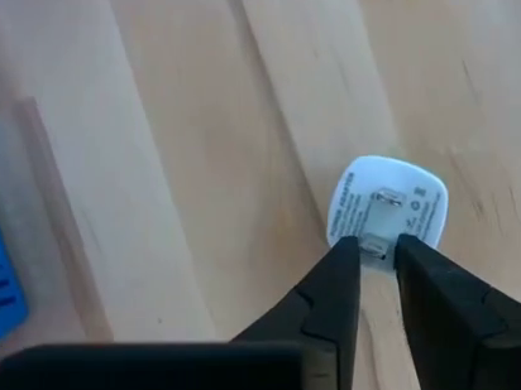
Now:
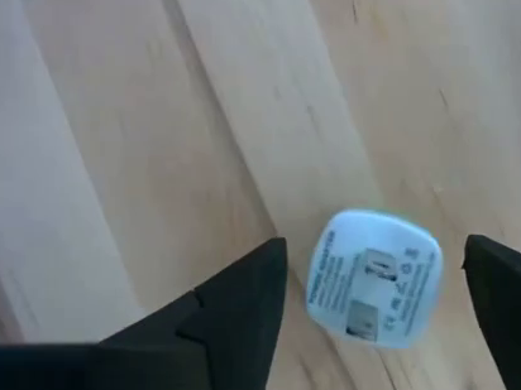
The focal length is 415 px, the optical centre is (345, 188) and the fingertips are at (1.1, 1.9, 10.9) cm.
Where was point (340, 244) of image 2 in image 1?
[358, 184]
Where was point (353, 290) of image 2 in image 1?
[368, 224]
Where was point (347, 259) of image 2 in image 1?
[364, 197]
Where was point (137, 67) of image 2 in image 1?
[194, 28]
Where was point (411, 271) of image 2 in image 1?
[420, 208]
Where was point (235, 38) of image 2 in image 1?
[281, 5]
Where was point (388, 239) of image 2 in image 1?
[401, 179]
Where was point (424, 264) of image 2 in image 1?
[431, 202]
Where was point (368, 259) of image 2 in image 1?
[382, 196]
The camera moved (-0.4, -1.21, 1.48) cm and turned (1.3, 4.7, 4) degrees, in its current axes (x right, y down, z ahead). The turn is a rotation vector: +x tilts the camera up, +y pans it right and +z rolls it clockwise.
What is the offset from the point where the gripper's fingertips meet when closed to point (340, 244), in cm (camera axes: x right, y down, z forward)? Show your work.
In image 1: (358, 184)
Lens distortion: small
With the camera's turn undone = (358, 184) rotated by (-1.3, -4.7, -4) degrees = (324, 194)
Shift in y = 194 - 244 = -50 px
Pixels from centre = 194 - 188 = 6 px
Depth = (focal length × move down - pixels from centre × move ahead) / shift = (415 × (-1.21) - 6 × 1.48) / (-50) = (-502.15 - 8.88) / (-50) = -511.03 / (-50) = 10.2 cm
Right of the camera = (x - centre x) × depth / focal length = (340 - 345) × 10.2 / 415 = -0.1 cm
Down from the camera = (y - centre y) × depth / focal length = (244 - 188) × 10.2 / 415 = 1.4 cm
Offset = (right, down, depth) - fingertips = (-0.1, 1.4, 10.2) - (1.1, 1.9, 10.9) = (-1.2, -0.5, -0.7) cm
Is that point where the fingertips would close? yes
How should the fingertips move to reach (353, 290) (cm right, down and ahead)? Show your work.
In image 1: (368, 224)
Lens distortion: small
With the camera's turn undone = (368, 224) rotated by (-1.3, -4.7, -4) degrees = (337, 233)
Shift in y = 233 - 290 = -57 px
Pixels from centre = 233 - 188 = 45 px
Depth = (focal length × move down - pixels from centre × move ahead) / shift = (415 × (-1.21) - 45 × 1.48) / (-57) = (-502.15 - 66.6) / (-57) = -568.75 / (-57) = 10.0 cm
Right of the camera = (x - centre x) × depth / focal length = (353 - 345) × 10.0 / 415 = 0.2 cm
Down from the camera = (y - centre y) × depth / focal length = (290 - 188) × 10.0 / 415 = 2.5 cm
Offset = (right, down, depth) - fingertips = (0.2, 2.5, 10.0) - (1.1, 1.9, 10.9) = (-0.9, 0.6, -0.9) cm
Is that point where the fingertips would close? yes
